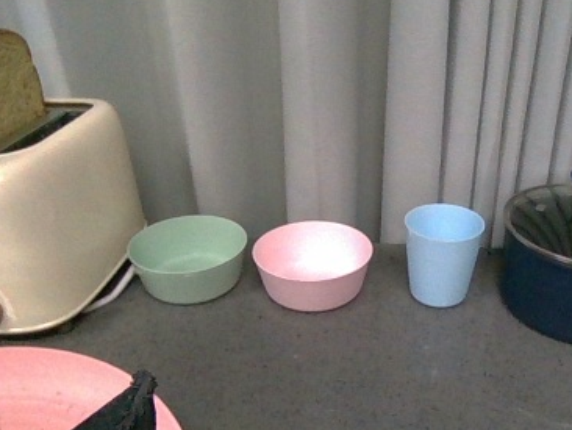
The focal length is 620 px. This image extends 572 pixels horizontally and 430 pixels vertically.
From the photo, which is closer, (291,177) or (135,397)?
(135,397)

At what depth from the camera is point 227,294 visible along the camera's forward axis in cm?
63.3

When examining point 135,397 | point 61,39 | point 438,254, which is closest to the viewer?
point 135,397

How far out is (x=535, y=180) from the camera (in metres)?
0.66

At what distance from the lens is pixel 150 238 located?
0.68 meters

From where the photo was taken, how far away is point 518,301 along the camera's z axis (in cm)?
56.3

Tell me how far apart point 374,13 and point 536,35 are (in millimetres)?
161

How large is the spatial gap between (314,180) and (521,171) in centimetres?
22.7

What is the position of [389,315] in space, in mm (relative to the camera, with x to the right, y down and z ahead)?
(100, 96, 585)

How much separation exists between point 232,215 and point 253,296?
147mm

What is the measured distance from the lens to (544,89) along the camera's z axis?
612 millimetres

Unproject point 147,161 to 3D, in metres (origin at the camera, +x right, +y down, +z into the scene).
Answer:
(-0.159, -0.060, 0.754)

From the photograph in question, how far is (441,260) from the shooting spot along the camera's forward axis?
565 millimetres

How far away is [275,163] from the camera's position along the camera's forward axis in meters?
0.73

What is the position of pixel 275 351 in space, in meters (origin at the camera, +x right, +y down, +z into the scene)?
(-0.008, 0.120, 0.547)

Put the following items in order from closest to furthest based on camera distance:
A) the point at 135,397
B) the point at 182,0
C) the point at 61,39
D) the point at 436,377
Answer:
1. the point at 135,397
2. the point at 436,377
3. the point at 182,0
4. the point at 61,39

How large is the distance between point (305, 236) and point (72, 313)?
9.51 inches

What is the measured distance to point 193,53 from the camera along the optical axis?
64.6 cm

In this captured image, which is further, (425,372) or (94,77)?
(94,77)

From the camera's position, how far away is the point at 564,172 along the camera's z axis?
65.4 cm

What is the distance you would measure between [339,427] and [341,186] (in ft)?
1.02

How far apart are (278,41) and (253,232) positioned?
0.23m

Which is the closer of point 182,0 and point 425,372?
point 425,372
